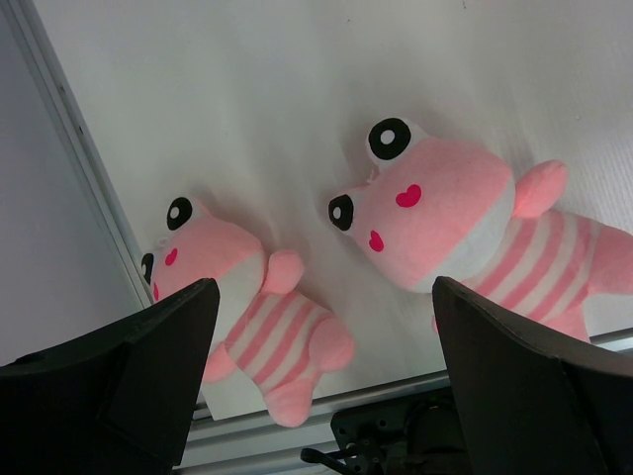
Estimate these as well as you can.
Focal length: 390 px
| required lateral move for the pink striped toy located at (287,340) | left |
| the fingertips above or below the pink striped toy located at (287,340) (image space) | above |
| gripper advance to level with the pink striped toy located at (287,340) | 4.9 centimetres |
